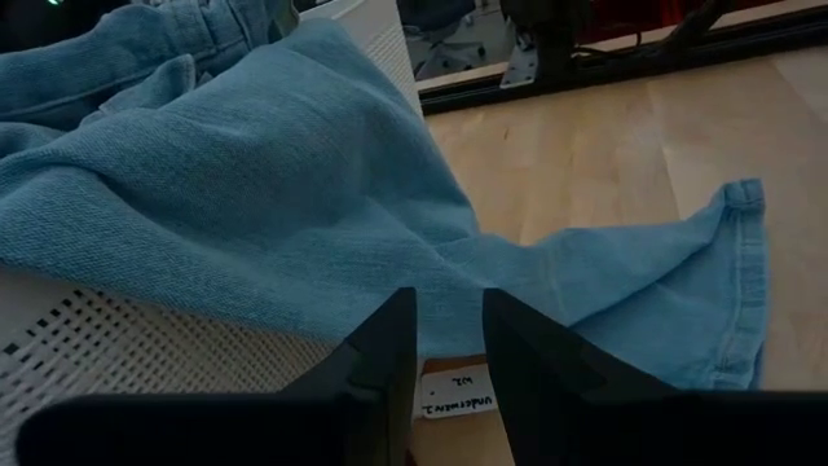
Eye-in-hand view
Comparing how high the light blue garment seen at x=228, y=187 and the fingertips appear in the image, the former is higher.
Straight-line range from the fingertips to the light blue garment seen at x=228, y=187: 8.4 cm.
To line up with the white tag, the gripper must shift right.
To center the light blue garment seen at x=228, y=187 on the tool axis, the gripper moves 7.1 cm left and 2.5 cm up.
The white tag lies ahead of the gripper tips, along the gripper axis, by 13.6 cm.
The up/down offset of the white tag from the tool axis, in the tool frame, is 13.9 cm down.
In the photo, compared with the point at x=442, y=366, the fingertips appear higher.
